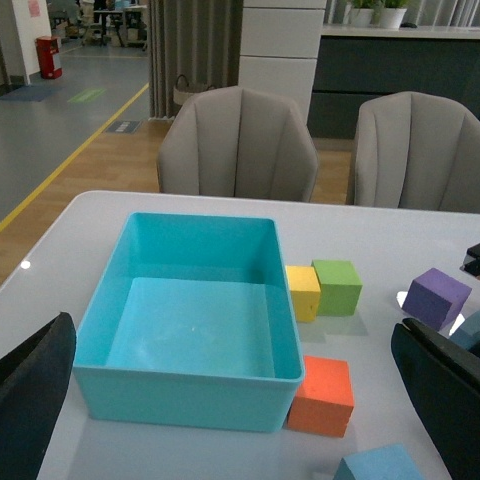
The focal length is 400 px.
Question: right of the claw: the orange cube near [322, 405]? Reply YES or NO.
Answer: YES

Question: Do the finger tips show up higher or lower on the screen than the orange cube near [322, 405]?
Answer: higher

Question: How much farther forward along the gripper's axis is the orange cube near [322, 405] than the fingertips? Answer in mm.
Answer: 195 mm

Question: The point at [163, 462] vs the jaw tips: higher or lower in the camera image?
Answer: lower

